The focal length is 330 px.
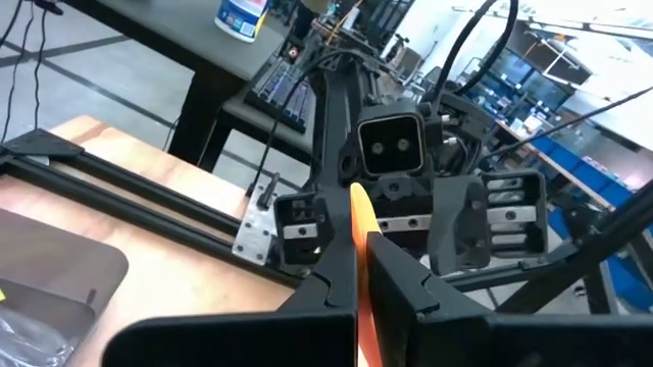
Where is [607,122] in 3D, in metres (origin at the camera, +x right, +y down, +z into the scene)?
(3.223, -0.739, 3.779)

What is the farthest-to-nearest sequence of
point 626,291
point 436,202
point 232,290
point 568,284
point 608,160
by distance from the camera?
1. point 608,160
2. point 626,291
3. point 568,284
4. point 232,290
5. point 436,202

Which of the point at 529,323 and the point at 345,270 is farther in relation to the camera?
the point at 345,270

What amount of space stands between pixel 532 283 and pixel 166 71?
3075 mm

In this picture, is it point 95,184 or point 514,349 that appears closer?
point 514,349

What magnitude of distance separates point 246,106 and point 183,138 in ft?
0.541

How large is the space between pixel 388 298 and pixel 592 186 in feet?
14.129

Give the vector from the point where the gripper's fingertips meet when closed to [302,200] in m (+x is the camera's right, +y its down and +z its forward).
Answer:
(-0.031, -0.008, 0.147)

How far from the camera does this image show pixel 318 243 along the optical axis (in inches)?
9.81

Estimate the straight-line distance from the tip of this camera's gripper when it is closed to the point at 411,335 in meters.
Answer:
0.050

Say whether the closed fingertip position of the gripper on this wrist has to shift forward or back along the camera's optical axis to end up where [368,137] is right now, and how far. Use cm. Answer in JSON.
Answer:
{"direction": "forward", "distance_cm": 13.1}

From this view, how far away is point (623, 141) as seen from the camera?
361.9 cm

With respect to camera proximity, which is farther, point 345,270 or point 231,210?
point 231,210

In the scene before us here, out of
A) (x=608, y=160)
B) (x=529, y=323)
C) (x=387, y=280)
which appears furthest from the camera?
(x=608, y=160)

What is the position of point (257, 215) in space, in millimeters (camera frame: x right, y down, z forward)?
(-115, 47, 533)

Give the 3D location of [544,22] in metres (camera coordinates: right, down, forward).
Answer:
(2.725, -2.075, 4.136)

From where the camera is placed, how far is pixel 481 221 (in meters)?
0.202

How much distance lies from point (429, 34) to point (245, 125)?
196.09 inches

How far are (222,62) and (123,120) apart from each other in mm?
1743

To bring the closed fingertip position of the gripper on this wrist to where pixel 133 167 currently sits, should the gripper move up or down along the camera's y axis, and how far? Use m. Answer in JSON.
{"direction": "up", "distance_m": 0.048}

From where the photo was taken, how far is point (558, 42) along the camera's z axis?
4265 millimetres

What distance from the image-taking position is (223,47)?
0.740 meters

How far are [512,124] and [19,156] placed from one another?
206.54 inches

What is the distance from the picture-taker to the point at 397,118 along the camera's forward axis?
0.759 feet

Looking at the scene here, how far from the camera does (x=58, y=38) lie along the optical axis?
2.361 m

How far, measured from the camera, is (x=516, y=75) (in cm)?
464.4

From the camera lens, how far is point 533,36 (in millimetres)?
4498
